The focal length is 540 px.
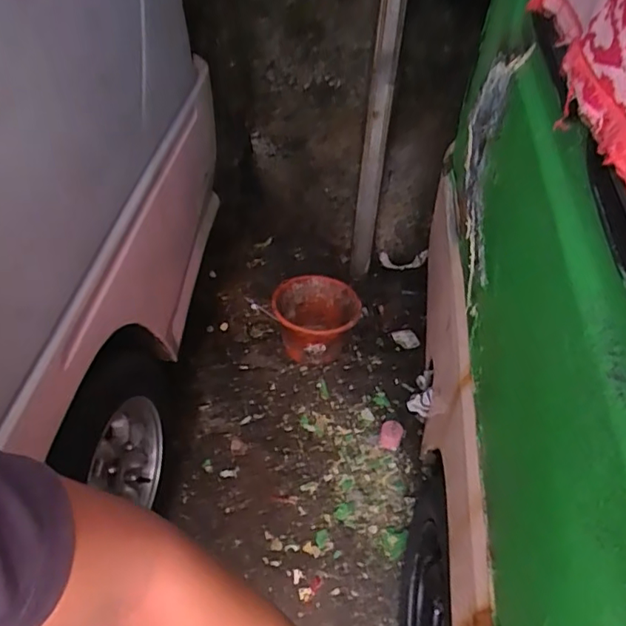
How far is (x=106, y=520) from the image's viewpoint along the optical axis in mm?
310

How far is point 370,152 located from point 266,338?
665 mm

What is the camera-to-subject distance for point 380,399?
1.598m

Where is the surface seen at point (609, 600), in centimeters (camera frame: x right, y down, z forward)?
(18.8, 18.3, 34.5)

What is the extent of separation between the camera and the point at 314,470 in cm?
144.0

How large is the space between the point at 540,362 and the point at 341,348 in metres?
1.238

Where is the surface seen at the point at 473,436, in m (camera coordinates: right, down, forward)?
(0.208, 0.161, 0.703)

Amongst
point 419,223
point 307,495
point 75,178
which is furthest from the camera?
point 419,223

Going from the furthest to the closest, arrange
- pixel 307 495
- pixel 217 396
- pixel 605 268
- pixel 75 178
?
pixel 217 396 > pixel 307 495 > pixel 75 178 > pixel 605 268

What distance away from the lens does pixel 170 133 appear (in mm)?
1162

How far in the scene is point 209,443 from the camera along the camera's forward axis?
4.942 ft

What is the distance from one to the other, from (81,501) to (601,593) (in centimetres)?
33.1

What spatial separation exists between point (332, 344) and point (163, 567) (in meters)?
1.396

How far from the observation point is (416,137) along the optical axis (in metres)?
1.663

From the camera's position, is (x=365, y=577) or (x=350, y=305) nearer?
(x=365, y=577)

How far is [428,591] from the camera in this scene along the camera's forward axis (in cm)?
106.3

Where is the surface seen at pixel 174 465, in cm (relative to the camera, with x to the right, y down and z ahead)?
(-37.0, 40.9, 145.4)

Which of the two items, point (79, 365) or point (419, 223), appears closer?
point (79, 365)

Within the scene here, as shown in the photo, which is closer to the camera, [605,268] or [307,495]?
[605,268]

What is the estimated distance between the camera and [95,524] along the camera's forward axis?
0.301m

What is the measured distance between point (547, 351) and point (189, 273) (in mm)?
992

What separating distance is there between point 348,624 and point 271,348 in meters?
0.808

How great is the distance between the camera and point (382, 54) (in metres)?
1.417
